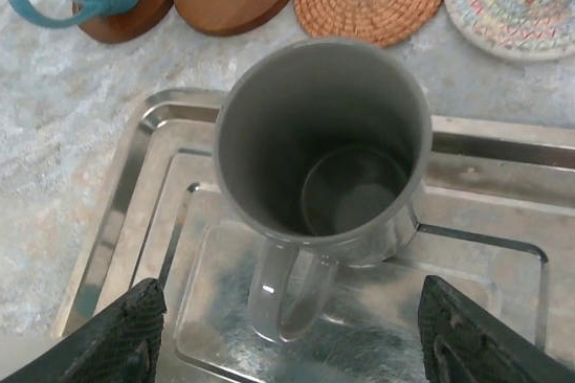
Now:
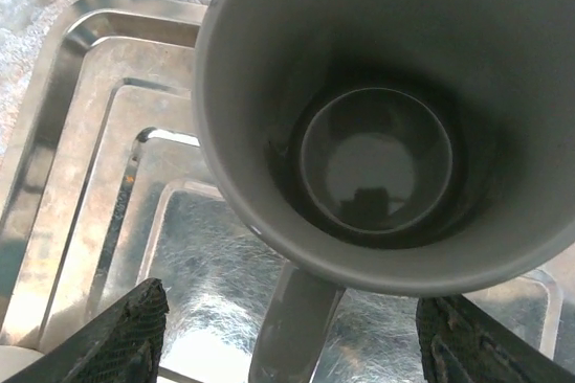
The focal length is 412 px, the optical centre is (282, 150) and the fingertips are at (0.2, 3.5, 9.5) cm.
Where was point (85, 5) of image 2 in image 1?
[153, 100]
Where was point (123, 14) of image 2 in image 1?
[178, 104]
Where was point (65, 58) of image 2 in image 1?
[139, 136]
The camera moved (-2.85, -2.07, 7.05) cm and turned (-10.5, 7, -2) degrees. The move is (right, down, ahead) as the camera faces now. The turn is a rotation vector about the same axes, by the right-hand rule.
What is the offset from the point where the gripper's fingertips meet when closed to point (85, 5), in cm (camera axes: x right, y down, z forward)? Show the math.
Match in image 1: (153, 100)
Lens distortion: small
Without the rotation = (153, 100) rotated by (10.5, -7, 2) degrees = (92, 10)
Shift in x = 92 - 85 = 7 px, too small to triangulate
Depth by eye ≈ 21.7 cm
Right of the camera = (x - centre x) · depth / focal length = (85 - 282) · 21.7 / 412 = -10.4 cm
Down from the camera = (y - centre y) · depth / focal length = (5 - 150) · 21.7 / 412 = -7.6 cm
Offset = (right, down, depth) - fingertips = (-10.4, -7.6, 21.7) - (0.2, 3.5, 9.5) = (-10.6, -11.1, 12.2) cm
Between the fingers? no
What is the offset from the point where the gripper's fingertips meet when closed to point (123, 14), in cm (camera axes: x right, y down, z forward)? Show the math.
Match in image 1: (178, 104)
Lens distortion: small
Without the rotation = (178, 104) rotated by (10.5, -7, 2) degrees = (120, 17)
Shift in x = 120 - 123 = -3 px, too small to triangulate
Depth by eye ≈ 21.1 cm
Right of the camera ≈ -8.3 cm
Down from the camera ≈ -7.1 cm
Offset = (right, down, depth) - fingertips = (-8.3, -7.1, 21.1) - (0.2, 3.5, 9.5) = (-8.5, -10.6, 11.6) cm
Between the fingers? no
